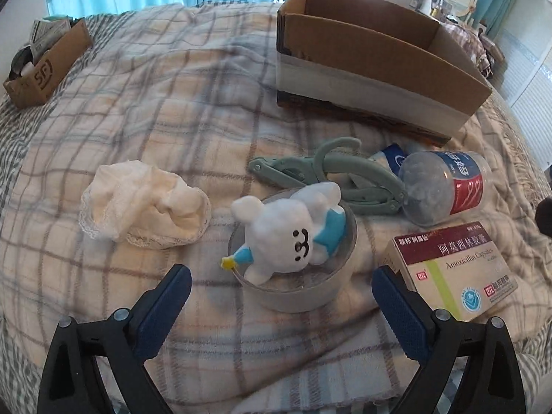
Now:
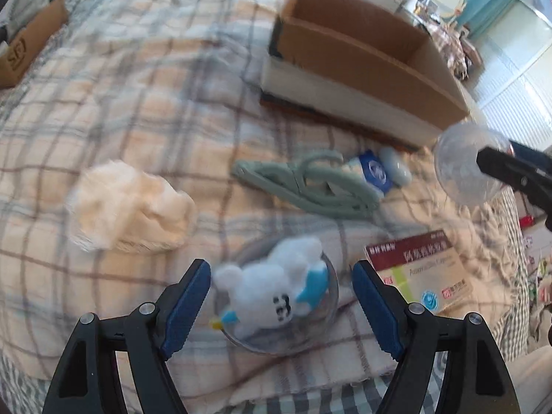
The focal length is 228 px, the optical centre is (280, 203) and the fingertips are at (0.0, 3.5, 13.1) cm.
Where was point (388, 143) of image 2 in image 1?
[415, 137]
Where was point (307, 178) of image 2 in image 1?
[327, 172]
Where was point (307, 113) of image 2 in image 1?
[326, 109]
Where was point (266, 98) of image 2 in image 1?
[283, 98]
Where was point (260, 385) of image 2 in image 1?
[266, 397]
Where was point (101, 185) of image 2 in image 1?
[113, 178]
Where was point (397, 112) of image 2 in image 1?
[418, 99]
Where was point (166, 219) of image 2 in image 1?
[178, 213]
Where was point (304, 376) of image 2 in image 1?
[318, 390]
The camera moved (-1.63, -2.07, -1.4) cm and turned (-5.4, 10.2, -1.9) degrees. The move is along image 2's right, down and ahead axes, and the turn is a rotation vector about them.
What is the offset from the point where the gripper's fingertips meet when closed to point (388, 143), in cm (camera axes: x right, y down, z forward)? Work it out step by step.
In image 1: (415, 137)
Lens distortion: too large to triangulate
Depth by eye ≈ 23.7 cm
Right of the camera ≈ 12.5 cm
Down from the camera ≈ -6.9 cm
Offset = (right, down, depth) - fingertips = (12.5, -6.9, 23.7) - (0.0, 3.5, 13.1) = (12.5, -10.4, 10.6) cm
Between the fingers? no
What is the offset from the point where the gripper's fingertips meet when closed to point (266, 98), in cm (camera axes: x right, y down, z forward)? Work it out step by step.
In image 1: (283, 98)
Lens distortion: small
Without the rotation = (283, 98) rotated by (5.4, -10.2, 1.9) degrees = (245, 69)
Shift in y = 69 - 98 = -29 px
Pixels from centre = 69 - 203 = -134 px
Depth = (focal length · move down - pixels from centre · move ahead) / shift = (228 · (-2.07) - (-134) · (-1.4)) / (-29) = (-471.96 - 187.6) / (-29) = -659.56 / (-29) = 22.7 cm
Right of the camera ≈ -1.5 cm
Down from the camera ≈ -11.3 cm
Offset = (right, down, depth) - fingertips = (-1.5, -11.3, 22.7) - (0.0, 3.5, 13.1) = (-1.5, -14.8, 9.6) cm
Between the fingers? no
